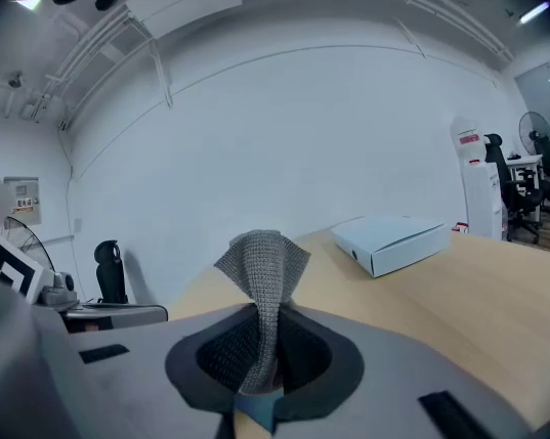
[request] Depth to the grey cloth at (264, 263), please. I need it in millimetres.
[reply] 102
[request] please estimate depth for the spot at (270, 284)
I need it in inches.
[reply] 3.8
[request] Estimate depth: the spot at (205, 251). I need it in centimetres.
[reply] 106.3
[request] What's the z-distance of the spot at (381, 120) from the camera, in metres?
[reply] 0.929
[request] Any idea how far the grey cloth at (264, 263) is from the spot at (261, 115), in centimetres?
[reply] 114.8
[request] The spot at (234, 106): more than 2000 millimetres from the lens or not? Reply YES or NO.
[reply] NO
